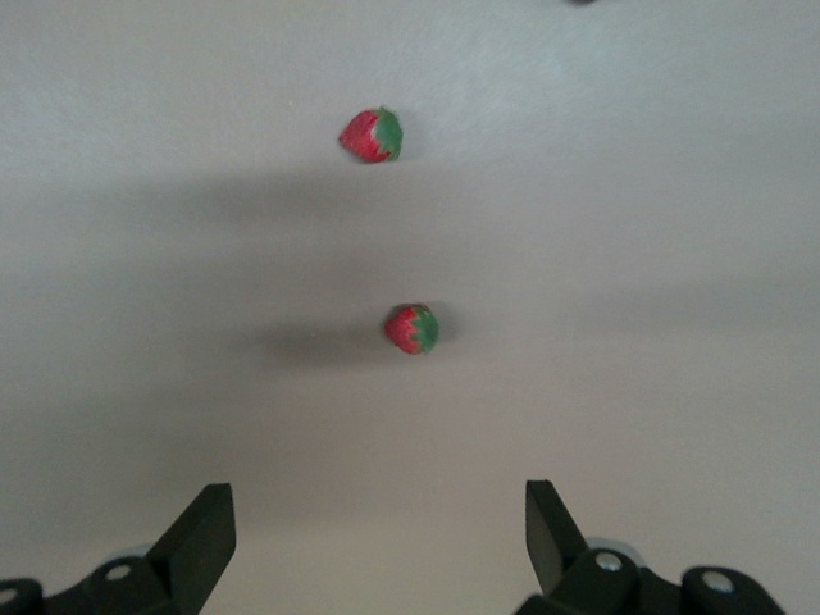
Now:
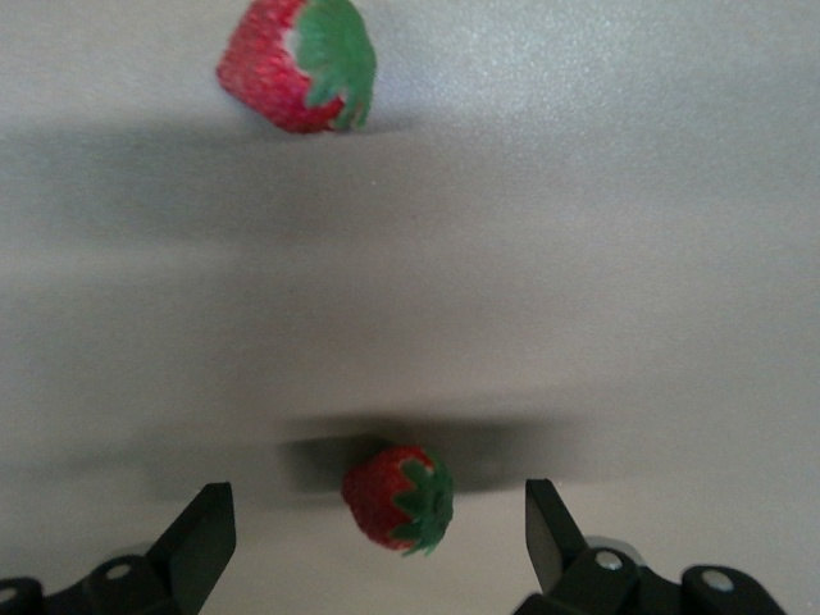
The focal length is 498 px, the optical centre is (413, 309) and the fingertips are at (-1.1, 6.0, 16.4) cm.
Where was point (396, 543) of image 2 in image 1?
[411, 343]
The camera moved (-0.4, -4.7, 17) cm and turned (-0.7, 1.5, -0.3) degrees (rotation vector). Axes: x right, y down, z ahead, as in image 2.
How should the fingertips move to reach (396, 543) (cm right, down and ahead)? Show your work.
In image 1: (411, 343)
Lens distortion: small
With the camera's turn undone = (411, 343) rotated by (0.7, -1.5, 0.3) degrees = (398, 337)
Shift in y = 337 - 543 = -206 px
Pixels from centre = 337 - 309 = 28 px
Depth = (focal length * move down - pixels from centre * move ahead) / shift = (498 * (-4.7) - 28 * 17) / (-206) = (-2340.6 - 476) / (-206) = -2816.6 / (-206) = 13.7 cm
Right of the camera = (x - centre x) * depth / focal length = (396 - 413) * 13.7 / 498 = -0.5 cm
Down from the camera = (y - centre y) * depth / focal length = (543 - 309) * 13.7 / 498 = 6.4 cm
Offset = (right, down, depth) - fingertips = (-0.5, 6.4, 13.7) - (-1.1, 6.0, 16.4) = (0.6, 0.4, -2.7) cm
Between the fingers? maybe
